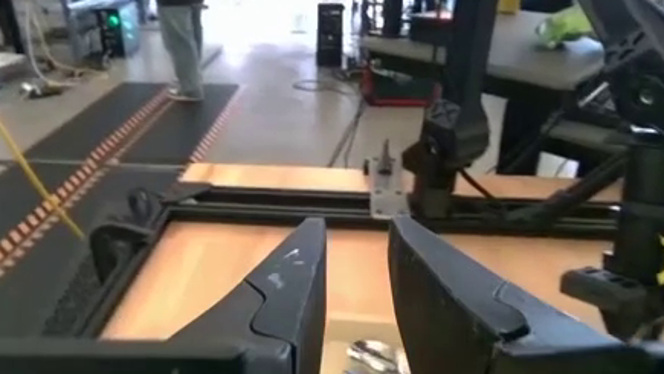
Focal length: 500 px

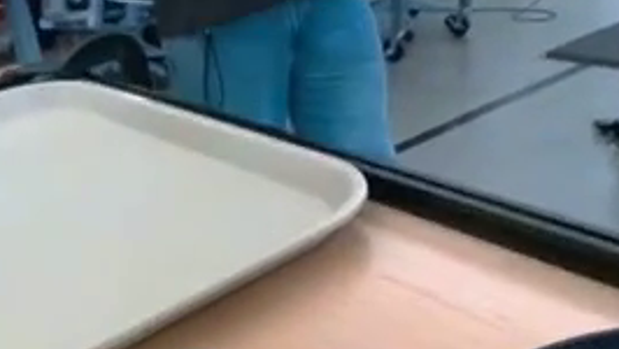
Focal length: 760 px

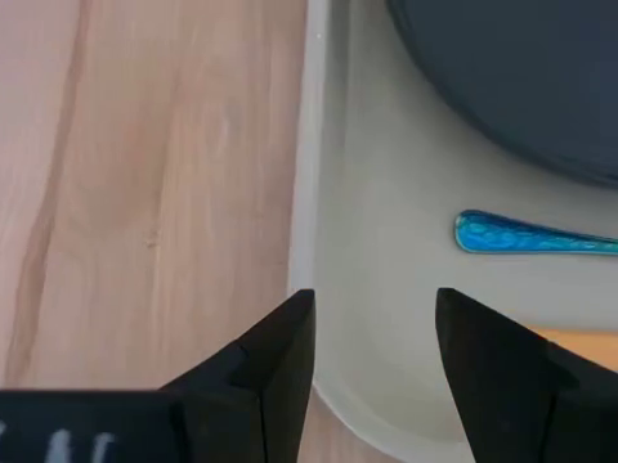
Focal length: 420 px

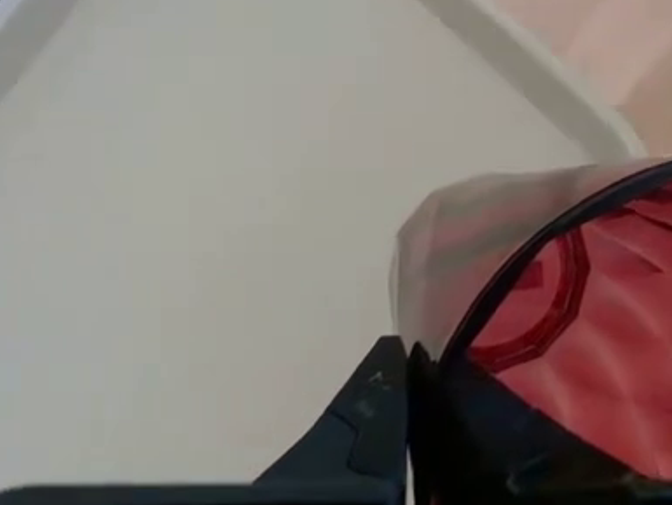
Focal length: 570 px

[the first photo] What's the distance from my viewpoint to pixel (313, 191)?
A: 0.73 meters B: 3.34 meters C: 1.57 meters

A

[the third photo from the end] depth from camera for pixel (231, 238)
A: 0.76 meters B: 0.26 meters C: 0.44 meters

C

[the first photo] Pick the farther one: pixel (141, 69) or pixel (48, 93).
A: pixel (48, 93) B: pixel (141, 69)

B

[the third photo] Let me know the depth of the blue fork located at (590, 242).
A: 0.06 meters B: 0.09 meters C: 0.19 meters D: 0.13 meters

C

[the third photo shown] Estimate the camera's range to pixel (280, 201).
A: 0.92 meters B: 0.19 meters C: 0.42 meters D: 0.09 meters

B

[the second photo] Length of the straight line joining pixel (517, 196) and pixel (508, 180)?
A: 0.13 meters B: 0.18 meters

A

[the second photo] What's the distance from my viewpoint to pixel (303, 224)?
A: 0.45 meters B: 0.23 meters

A

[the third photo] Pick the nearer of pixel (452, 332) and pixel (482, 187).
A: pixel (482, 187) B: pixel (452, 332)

B

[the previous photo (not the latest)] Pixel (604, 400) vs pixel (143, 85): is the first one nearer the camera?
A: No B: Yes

B

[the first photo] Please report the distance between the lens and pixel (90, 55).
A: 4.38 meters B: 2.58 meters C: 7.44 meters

A

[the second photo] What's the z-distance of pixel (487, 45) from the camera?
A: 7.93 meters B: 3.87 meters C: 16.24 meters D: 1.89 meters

B

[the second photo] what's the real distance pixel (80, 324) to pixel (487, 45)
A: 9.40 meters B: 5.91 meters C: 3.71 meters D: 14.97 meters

C

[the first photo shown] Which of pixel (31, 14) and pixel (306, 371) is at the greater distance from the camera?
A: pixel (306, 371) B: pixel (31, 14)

B

